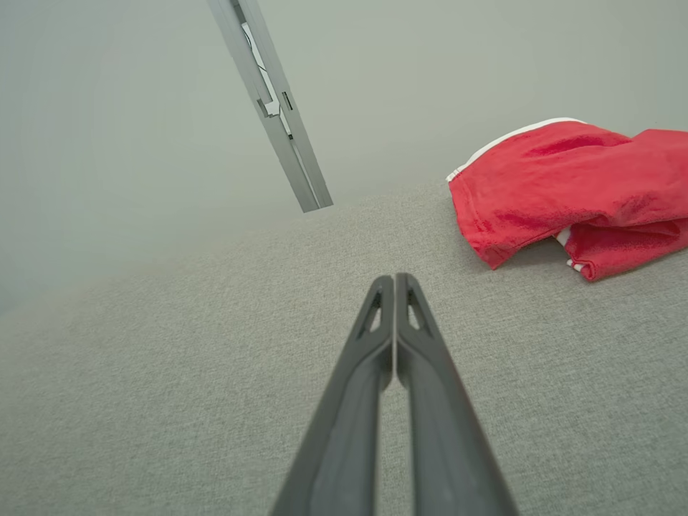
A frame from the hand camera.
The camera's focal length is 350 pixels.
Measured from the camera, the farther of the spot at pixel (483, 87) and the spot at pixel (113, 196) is the spot at pixel (113, 196).
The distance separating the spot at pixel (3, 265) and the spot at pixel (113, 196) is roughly 16.5 inches.
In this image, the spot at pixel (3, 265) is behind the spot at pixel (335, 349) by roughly 28.4 inches.
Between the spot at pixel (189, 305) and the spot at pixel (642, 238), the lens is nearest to the spot at pixel (642, 238).
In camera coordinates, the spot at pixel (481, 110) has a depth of 27.1 inches.
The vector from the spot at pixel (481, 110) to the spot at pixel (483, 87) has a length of 1.7 inches.
